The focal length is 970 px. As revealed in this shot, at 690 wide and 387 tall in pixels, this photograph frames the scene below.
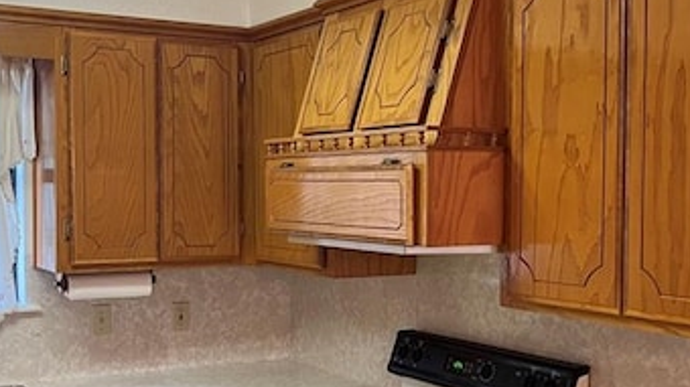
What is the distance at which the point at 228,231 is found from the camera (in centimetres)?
354

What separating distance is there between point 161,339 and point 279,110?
3.35 feet

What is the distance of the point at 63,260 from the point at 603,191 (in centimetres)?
190

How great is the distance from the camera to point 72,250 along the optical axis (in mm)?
3250

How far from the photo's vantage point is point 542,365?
8.40 feet

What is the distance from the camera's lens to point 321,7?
3.00 meters

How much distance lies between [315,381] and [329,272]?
572 millimetres

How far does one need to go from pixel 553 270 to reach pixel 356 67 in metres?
0.86

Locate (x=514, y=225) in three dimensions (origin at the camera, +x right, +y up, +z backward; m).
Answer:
(0.40, -0.08, -2.34)

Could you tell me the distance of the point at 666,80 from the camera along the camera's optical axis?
1938 millimetres

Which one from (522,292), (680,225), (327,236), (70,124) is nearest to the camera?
(680,225)

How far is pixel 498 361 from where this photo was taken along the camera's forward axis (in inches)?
106

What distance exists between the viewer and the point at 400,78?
8.30ft

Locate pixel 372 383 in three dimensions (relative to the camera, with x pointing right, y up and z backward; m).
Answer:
(0.10, -0.67, -3.38)

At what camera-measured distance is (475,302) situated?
290 cm

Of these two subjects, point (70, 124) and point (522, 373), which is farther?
point (70, 124)

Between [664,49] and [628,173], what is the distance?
258mm

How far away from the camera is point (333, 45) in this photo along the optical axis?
2.90 m

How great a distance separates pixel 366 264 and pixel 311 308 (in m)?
0.76

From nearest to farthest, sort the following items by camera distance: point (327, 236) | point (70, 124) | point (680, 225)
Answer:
point (680, 225), point (327, 236), point (70, 124)

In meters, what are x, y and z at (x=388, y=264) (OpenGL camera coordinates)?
(0.14, -0.23, -3.10)
